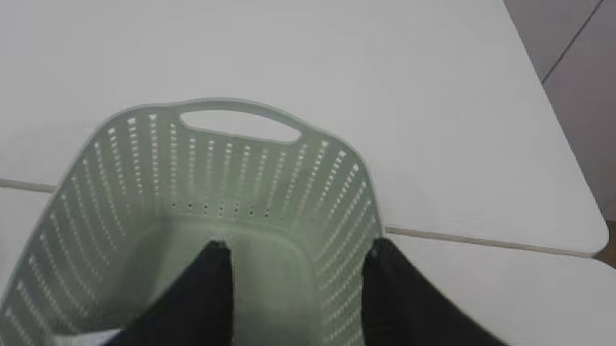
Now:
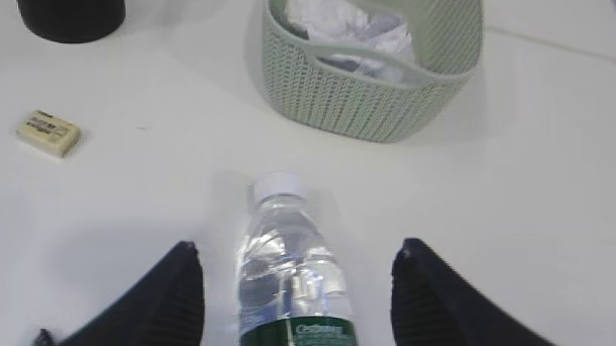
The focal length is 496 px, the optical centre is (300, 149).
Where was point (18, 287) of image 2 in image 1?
out of view
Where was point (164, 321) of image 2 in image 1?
on the gripper
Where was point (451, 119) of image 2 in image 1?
out of view
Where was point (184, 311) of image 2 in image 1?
on the gripper
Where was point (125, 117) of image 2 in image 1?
out of view
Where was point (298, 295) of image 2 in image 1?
out of view
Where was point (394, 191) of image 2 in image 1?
out of view
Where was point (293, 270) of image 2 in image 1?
out of view
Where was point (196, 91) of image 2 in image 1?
out of view
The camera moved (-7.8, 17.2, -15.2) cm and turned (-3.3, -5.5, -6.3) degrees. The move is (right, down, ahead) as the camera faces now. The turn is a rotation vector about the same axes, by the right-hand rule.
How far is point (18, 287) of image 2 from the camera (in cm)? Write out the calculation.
Same point in image 1: out of view, so can't triangulate
Depth by eye ≈ 27.8 cm
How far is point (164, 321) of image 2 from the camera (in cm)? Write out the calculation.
Same point in image 1: it moves with the camera, so can't triangulate
Depth by eye ≈ 8.8 cm
